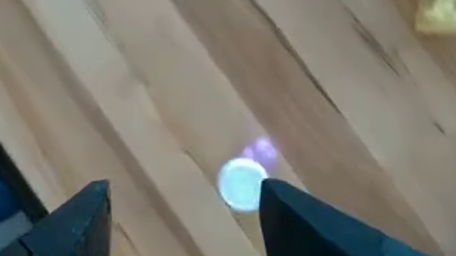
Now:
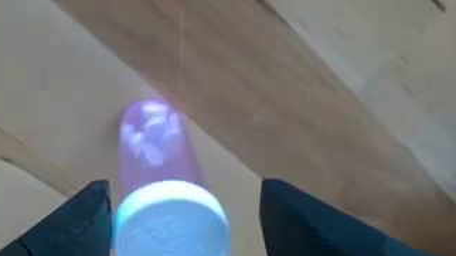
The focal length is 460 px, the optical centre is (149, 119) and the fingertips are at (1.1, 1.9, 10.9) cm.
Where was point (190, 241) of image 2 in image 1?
[250, 183]
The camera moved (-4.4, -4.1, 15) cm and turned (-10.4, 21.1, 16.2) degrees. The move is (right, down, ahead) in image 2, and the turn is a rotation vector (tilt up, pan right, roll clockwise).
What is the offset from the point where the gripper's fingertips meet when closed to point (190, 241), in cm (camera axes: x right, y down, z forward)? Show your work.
Same point in image 1: (250, 183)
Lens distortion: small
Corrected for the turn = (250, 183) rotated by (10.4, -21.1, -16.2) degrees = (82, 93)
Disparity in y = 93 − 241 = -148 px
Pixels from centre = 93 − 119 = -26 px
Depth = (focal length × move down − pixels from centre × move ahead) / disparity = (460 × (-4.1) − (-26) × 15) / (-148) = (-1886 − (-390)) / (-148) = -1496 / (-148) = 10.1 cm
Right of the camera = (x − centre x) × depth / focal length = (190 − 149) × 10.1 / 460 = 0.9 cm
Down from the camera = (y − centre y) × depth / focal length = (241 − 119) × 10.1 / 460 = 2.7 cm
From the fingertips = (right, down, depth) − fingertips = (0.9, 2.7, 10.1) − (1.1, 1.9, 10.9) = (-0.2, 0.8, -0.8) cm
Between the fingers? yes
